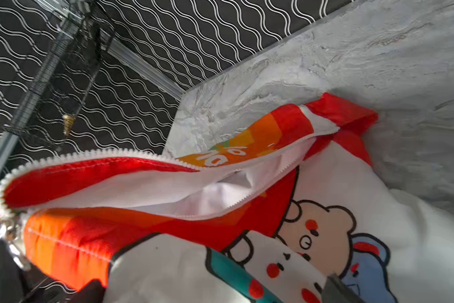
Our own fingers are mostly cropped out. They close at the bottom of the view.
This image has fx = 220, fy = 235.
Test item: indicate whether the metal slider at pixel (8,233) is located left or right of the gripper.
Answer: left
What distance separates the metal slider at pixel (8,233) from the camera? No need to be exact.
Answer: 5 inches
